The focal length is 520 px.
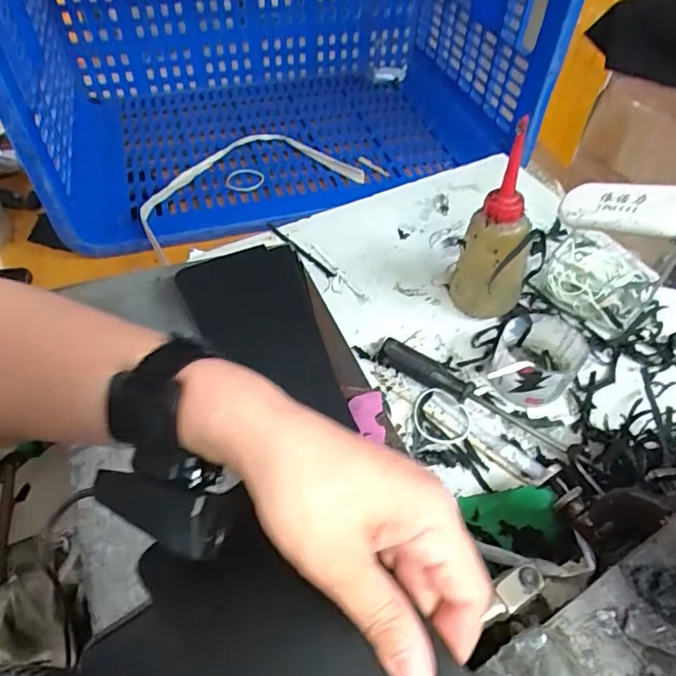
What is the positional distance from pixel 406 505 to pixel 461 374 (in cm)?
29.4

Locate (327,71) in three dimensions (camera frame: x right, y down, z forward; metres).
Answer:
(-0.018, -0.454, 0.888)

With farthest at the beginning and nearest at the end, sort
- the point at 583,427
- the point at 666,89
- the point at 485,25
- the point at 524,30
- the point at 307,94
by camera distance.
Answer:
the point at 666,89
the point at 307,94
the point at 485,25
the point at 524,30
the point at 583,427

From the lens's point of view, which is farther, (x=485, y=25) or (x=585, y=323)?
(x=485, y=25)

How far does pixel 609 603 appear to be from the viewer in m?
0.23

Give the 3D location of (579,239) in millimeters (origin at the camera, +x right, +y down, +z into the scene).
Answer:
(271, -110, 584)

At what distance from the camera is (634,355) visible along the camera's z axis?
1.621 ft

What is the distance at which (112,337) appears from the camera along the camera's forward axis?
0.25 m

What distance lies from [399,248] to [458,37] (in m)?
0.43

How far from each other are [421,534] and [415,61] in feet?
2.97

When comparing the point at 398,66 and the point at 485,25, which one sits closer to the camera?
the point at 485,25

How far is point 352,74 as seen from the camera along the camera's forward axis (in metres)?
0.91

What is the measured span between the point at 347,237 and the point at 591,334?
274 millimetres

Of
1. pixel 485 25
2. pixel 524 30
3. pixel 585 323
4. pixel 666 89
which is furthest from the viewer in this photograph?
pixel 666 89

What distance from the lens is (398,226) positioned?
59.6 cm

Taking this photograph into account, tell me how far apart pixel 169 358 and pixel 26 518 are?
0.88 metres

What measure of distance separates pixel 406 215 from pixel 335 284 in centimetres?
13.6

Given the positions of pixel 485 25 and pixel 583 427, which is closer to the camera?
pixel 583 427

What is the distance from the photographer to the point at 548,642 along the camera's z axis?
0.747 ft

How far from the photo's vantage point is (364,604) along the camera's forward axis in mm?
195

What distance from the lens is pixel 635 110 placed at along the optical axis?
55.10 inches

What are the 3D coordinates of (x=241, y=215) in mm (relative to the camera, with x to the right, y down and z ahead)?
(-123, -156, 665)

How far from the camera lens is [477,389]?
46.2 cm
